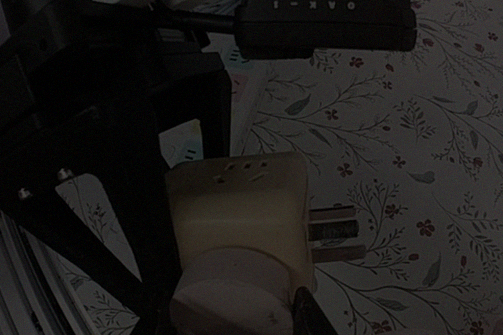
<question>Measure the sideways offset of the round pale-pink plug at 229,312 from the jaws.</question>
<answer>Left by 0.1 cm.</answer>
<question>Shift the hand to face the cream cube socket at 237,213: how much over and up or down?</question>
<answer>Right by 0.2 cm, then up by 2.2 cm.</answer>
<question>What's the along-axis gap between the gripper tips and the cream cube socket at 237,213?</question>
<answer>Approx. 1.7 cm.</answer>
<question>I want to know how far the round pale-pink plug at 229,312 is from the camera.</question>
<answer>Approx. 8.3 cm.</answer>
